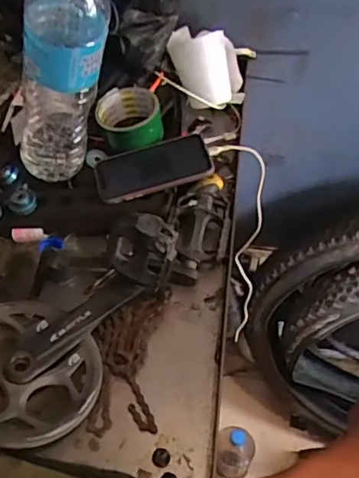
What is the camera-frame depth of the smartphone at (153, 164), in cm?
72.2
